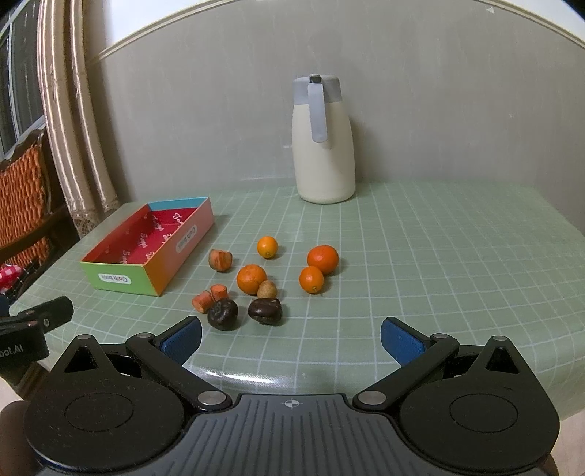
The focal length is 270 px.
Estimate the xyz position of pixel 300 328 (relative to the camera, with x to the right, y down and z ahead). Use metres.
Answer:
(0.010, 0.083, 0.290)

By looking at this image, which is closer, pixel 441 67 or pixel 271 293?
pixel 271 293

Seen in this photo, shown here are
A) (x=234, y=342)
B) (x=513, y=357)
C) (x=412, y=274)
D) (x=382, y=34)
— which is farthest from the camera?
(x=382, y=34)

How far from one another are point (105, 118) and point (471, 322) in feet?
3.471

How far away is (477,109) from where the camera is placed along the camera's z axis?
0.492m

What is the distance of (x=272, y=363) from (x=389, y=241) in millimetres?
267

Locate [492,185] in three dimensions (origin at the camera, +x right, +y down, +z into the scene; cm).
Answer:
(54.1, -17.9, 57.4)

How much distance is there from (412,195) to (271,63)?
1.495ft

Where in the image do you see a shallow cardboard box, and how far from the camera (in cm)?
(120, 280), 35.7 cm

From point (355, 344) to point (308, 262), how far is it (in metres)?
0.133

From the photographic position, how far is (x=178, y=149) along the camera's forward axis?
703mm

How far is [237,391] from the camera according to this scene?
22.9cm

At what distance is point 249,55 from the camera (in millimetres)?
538

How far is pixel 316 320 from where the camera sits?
0.299 metres

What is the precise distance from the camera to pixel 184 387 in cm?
6.0

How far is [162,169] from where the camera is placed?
745 mm

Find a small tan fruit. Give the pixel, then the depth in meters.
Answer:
(267, 290), 0.321 meters

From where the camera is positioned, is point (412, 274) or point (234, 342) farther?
point (412, 274)

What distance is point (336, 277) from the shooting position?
14.14 inches

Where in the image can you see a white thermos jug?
(323, 146)
